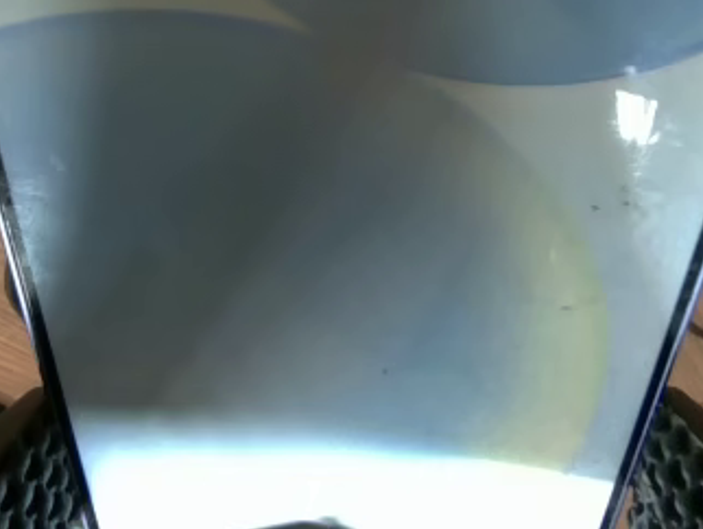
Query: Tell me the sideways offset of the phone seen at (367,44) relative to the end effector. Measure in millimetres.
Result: 4 mm to the right
